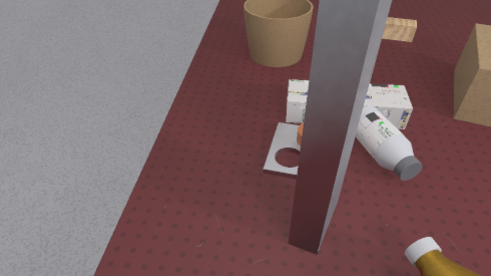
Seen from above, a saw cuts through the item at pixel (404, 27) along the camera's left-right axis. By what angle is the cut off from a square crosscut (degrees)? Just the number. 72
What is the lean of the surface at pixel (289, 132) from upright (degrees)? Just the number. 90
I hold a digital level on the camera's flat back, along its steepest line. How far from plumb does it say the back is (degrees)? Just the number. 40
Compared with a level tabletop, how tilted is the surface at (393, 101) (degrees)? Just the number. 1
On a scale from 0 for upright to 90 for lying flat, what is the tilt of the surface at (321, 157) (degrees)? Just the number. 0
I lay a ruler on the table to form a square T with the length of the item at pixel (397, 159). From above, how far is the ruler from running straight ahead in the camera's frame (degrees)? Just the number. 72
